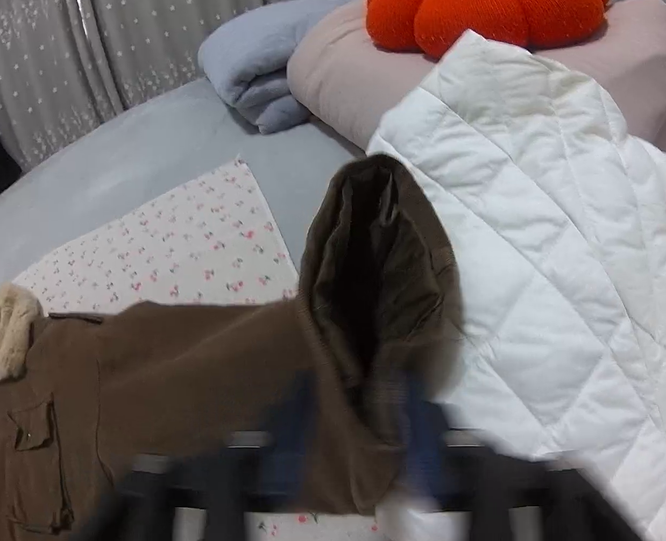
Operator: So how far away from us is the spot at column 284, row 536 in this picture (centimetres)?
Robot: 19.2 centimetres
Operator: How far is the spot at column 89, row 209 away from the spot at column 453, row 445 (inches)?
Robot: 32.4 inches
